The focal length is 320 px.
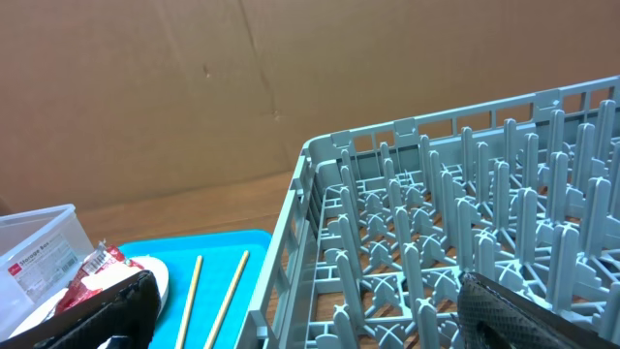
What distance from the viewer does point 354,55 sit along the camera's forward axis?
0.540 m

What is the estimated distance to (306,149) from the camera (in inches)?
18.08

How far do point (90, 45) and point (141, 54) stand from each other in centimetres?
9.9

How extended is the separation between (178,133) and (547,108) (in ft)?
2.053

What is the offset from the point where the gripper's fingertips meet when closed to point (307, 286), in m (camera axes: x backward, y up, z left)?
(-0.217, -0.077, -0.001)

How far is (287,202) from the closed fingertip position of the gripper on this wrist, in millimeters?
230

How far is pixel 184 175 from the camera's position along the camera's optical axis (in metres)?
0.685

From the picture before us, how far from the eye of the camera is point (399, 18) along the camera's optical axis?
50.7cm

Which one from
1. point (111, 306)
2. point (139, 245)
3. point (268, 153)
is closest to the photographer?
point (111, 306)

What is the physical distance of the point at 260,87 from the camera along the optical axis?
58.1 centimetres

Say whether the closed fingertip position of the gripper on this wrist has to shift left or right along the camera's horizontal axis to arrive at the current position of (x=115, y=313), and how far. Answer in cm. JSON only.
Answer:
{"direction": "left", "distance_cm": 4.6}

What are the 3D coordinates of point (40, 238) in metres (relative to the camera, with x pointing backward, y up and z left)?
(-0.409, -0.086, 0.351)

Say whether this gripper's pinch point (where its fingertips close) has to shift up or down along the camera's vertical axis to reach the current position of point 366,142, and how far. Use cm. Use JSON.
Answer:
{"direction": "up", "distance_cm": 8.1}

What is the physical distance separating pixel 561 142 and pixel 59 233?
69.3 cm

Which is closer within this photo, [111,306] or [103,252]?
[111,306]

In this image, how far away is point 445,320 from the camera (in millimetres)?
244

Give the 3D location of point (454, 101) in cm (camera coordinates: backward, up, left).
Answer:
(-55.4, 12.8, -26.2)

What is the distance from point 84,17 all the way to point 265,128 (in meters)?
0.376

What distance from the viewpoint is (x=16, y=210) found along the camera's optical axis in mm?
789

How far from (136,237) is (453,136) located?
0.563 meters

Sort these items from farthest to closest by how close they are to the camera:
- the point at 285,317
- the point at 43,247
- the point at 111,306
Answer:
the point at 43,247, the point at 285,317, the point at 111,306

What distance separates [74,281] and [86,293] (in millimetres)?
29

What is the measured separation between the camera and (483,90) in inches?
21.30

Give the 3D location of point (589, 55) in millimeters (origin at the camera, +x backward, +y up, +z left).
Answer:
(-503, 190, -456)

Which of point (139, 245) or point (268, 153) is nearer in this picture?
point (139, 245)

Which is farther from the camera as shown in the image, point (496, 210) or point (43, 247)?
point (43, 247)

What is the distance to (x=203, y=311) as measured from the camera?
351 millimetres
